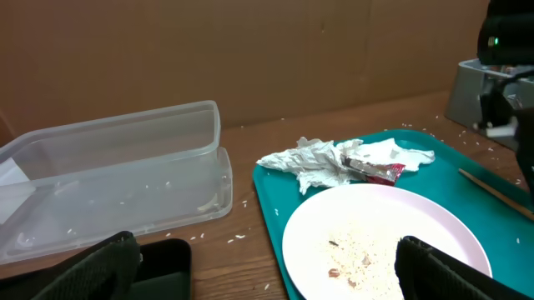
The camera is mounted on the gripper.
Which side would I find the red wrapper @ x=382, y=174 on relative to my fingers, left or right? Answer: right
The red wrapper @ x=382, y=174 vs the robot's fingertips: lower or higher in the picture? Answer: higher
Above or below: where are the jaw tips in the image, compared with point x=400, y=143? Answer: below
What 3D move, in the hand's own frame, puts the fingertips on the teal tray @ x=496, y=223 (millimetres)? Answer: right: 252 millimetres, down: 130 millimetres, forward: 160 millimetres
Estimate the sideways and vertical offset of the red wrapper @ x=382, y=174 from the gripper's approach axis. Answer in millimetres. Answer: right: 145 millimetres, down: 105 millimetres
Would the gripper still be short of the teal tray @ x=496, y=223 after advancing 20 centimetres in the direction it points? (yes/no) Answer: no
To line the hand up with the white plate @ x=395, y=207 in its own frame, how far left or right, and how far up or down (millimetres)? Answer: right: 151 millimetres, down: 127 millimetres
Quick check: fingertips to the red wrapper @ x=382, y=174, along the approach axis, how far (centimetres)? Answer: 22.3 centimetres
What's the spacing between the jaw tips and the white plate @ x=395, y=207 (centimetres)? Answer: 27.1 centimetres
